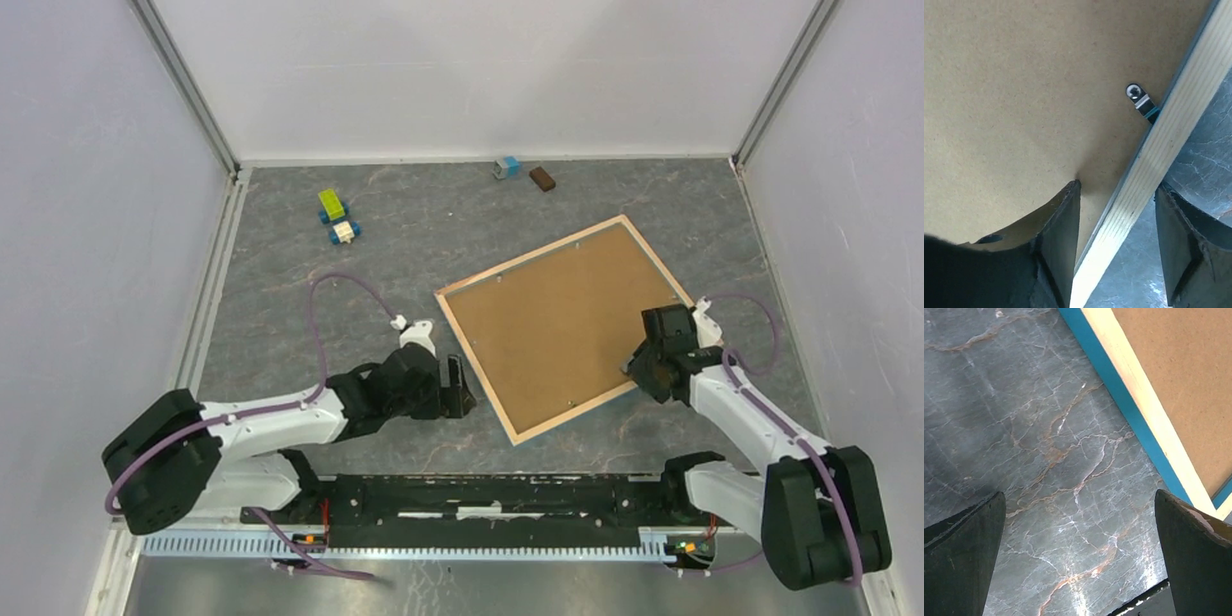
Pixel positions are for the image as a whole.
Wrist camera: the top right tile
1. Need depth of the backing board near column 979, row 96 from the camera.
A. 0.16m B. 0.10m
A
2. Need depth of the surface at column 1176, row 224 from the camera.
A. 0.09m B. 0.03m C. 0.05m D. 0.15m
A
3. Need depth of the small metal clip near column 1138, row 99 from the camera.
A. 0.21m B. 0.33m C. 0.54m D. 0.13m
D
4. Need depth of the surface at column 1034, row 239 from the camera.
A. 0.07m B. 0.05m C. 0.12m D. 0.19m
A
